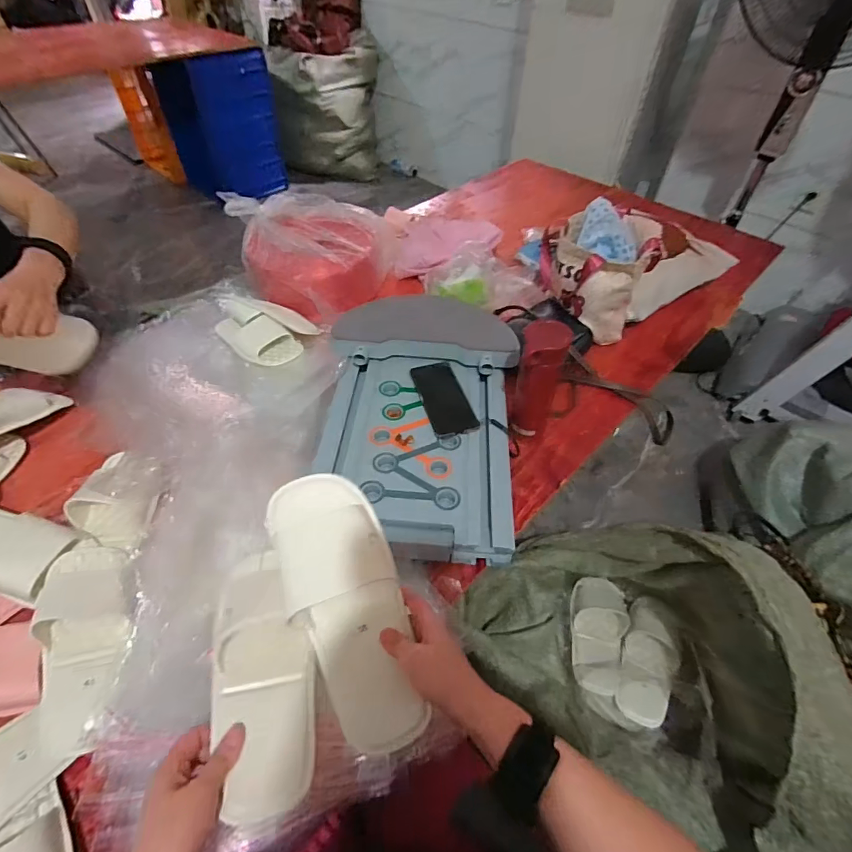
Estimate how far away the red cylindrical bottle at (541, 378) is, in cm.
73.1
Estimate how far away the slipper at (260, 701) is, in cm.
49.0
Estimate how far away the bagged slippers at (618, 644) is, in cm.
89.9
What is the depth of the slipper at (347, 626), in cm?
47.2
